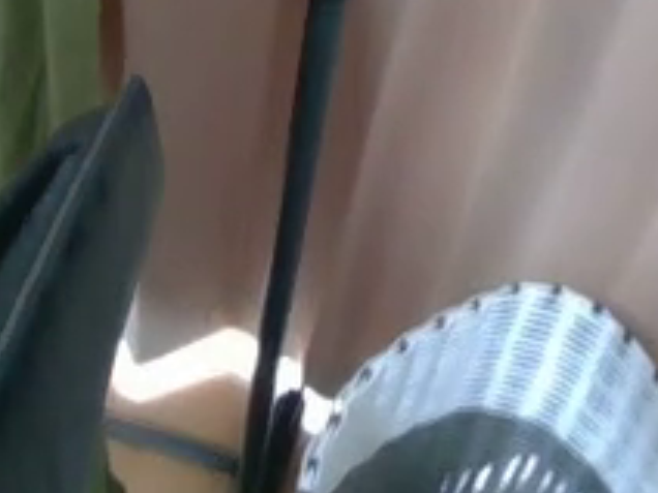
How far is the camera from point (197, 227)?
1.09 metres

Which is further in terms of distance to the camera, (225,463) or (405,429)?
(225,463)

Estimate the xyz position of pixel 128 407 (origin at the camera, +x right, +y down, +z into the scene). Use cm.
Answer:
(-22.7, 18.7, 122.4)

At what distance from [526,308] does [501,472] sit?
20.5 centimetres

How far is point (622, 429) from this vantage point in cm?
86.1

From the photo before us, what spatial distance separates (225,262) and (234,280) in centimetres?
3.9

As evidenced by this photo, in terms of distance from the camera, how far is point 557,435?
92.3cm

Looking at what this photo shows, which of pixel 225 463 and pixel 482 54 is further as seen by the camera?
pixel 225 463

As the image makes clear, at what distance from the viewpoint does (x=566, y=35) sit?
28.80 inches

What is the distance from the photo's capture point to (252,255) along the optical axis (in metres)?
1.14

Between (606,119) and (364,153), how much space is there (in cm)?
22.6

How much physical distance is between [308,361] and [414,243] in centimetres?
27.4

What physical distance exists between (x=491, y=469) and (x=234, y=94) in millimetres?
433

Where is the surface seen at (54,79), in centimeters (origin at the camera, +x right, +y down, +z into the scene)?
(-11.9, -7.4, 45.5)

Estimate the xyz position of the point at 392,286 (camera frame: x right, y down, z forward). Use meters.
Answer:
(0.068, 0.042, 1.037)

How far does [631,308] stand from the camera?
0.94 m

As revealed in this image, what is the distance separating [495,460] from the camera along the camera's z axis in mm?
965

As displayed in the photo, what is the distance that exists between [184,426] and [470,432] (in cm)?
40.8

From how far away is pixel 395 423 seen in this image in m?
0.85

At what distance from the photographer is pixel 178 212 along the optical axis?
1.06 meters
